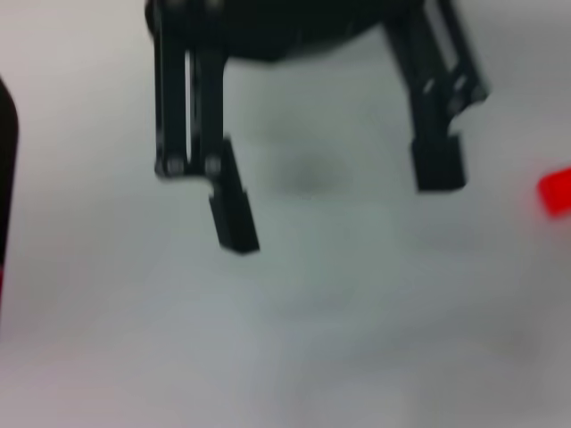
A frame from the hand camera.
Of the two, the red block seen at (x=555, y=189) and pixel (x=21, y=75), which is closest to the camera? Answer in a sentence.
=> Between the red block seen at (x=555, y=189) and pixel (x=21, y=75), the one that comes first in depth is the red block seen at (x=555, y=189).
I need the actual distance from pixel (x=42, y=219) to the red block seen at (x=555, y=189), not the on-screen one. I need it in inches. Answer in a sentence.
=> A straight line from pixel (x=42, y=219) to the red block seen at (x=555, y=189) would be 8.7 inches long.
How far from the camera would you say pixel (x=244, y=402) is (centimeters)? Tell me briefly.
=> The z-distance from the camera to pixel (x=244, y=402) is 21.9 centimeters.
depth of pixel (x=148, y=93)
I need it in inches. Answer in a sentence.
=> Seen from the camera, pixel (x=148, y=93) lies at a depth of 10.2 inches.
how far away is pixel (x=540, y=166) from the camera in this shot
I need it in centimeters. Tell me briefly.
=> The distance between the lens and pixel (x=540, y=166) is 24.1 centimeters.
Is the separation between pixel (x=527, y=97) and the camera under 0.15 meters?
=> Nope.
